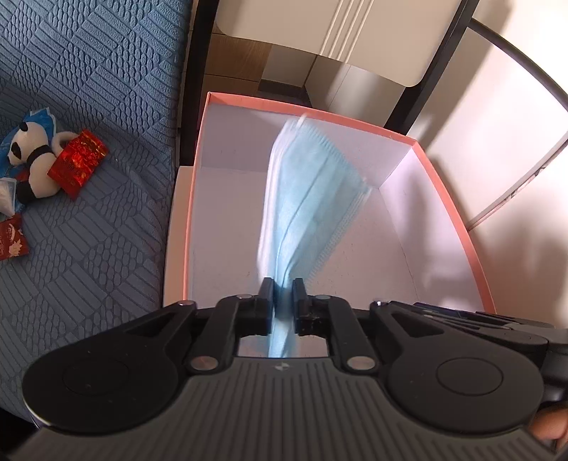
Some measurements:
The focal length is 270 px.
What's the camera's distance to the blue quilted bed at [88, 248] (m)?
0.241
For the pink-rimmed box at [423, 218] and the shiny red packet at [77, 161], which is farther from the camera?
pink-rimmed box
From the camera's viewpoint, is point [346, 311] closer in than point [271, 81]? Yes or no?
Yes
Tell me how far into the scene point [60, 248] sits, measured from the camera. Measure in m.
0.226
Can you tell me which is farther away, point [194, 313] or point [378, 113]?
point [378, 113]
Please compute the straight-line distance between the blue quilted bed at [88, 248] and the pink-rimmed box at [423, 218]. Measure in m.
0.432
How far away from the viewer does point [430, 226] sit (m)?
0.331
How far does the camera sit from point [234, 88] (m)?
0.761
